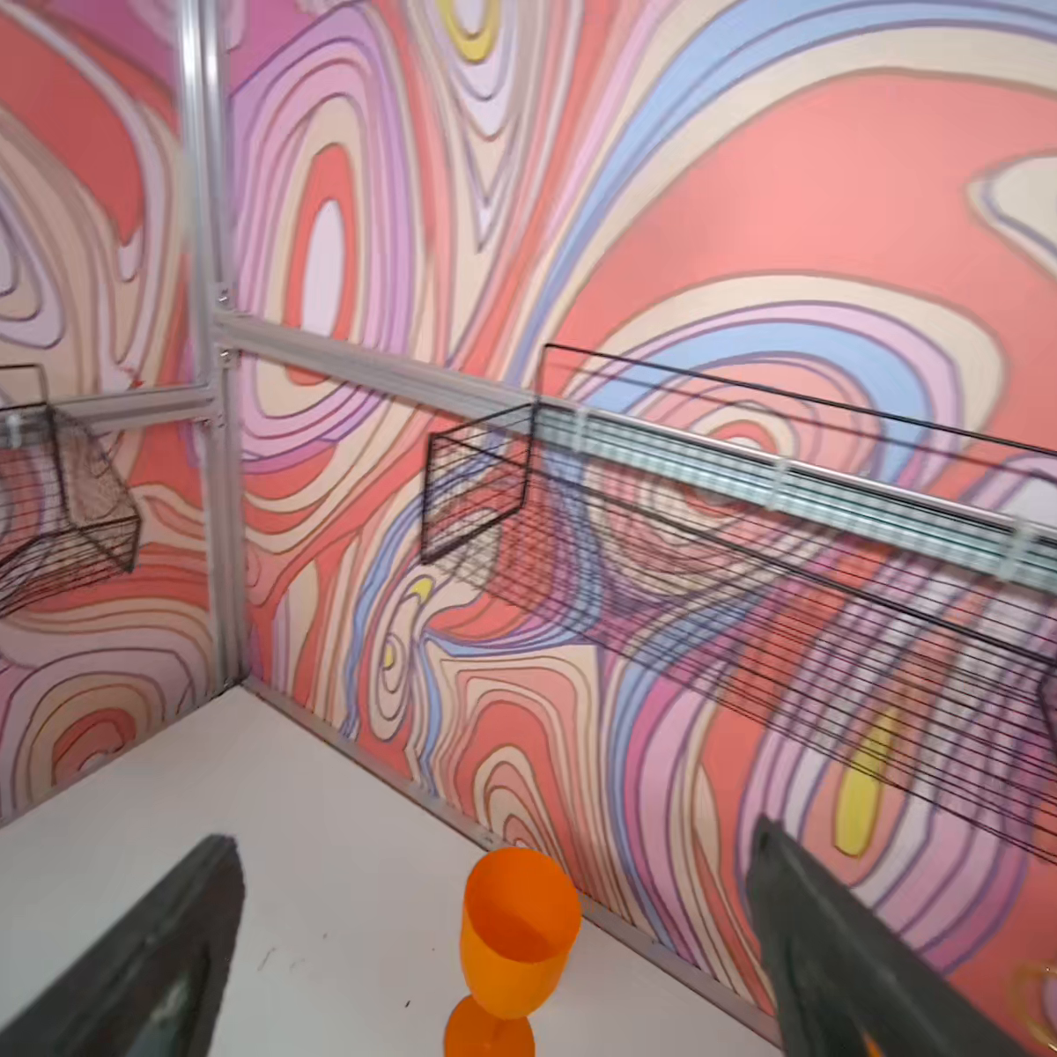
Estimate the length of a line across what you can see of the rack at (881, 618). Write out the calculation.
Actual size ≈ 25.2 cm
Edges: (765, 726), (910, 418)
Apparent size = √((910 - 765)² + (726 - 418)²) = 340 px
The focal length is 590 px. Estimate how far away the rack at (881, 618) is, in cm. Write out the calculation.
Depth = focal length × actual size / apparent size = 590 × 25.2 / 340 = 43.7 cm
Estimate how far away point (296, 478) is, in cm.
72.9
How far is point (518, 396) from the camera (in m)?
0.498
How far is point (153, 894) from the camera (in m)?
0.079
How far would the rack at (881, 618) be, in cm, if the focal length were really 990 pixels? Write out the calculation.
Depth = focal length × actual size / apparent size = 990 × 25.2 / 340 = 73.4 cm
